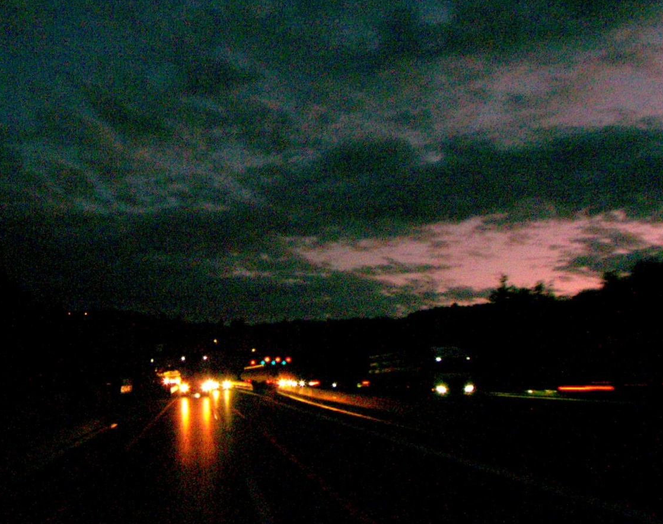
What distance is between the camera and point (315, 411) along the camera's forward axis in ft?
77.6

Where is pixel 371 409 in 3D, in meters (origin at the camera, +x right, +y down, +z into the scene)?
(1.37, 4.91, 18.38)

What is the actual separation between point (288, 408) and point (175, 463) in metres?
16.6

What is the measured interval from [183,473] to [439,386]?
34.9 meters

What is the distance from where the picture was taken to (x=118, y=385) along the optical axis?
57.3 metres

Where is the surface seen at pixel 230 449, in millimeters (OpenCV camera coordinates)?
(-2157, 4125, 11513)

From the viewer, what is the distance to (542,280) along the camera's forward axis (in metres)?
83.5

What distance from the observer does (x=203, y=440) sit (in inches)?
524

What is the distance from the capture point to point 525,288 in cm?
8792

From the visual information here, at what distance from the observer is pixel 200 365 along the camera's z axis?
46120 mm

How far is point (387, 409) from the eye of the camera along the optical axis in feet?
55.3

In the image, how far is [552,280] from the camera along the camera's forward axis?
261 feet

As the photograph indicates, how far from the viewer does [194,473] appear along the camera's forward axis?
8582 millimetres

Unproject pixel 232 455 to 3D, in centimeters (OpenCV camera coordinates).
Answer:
(-198, 397, 1073)
